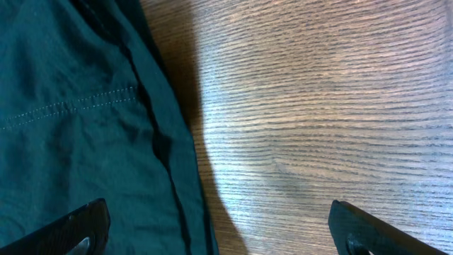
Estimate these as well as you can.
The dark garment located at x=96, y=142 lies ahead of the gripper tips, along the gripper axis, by 8 centimetres.
